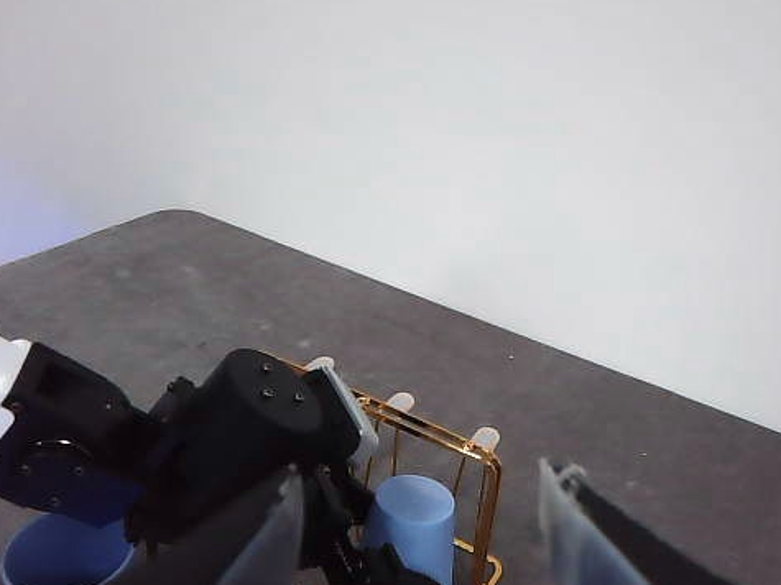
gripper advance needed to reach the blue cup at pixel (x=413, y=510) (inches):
9.6
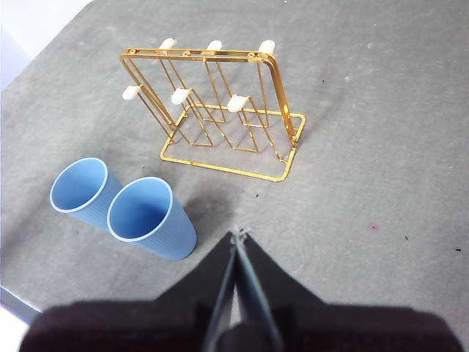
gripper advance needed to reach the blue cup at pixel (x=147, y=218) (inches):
11.6
